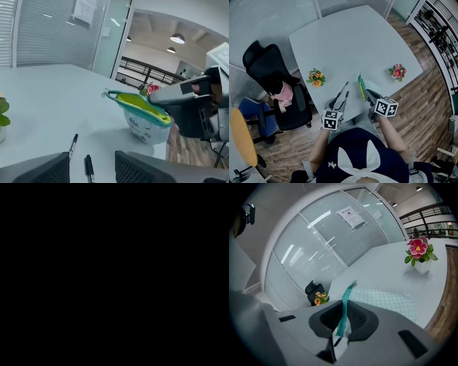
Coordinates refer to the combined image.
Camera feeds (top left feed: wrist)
Would you say the point at (173, 57) or the point at (94, 118) is farther from the camera? The point at (173, 57).
From the viewpoint of this shot, is the point at (63, 128) under 10 centimeters away? No.
Would you say the point at (61, 94) or the point at (17, 50) is farther from the camera? The point at (17, 50).
Not the pixel distance, the real one: how far is the point at (61, 94) from the point at (81, 82)? 23.4 centimeters.
Out of the point at (81, 82) and the point at (4, 125), which is closer in? The point at (4, 125).
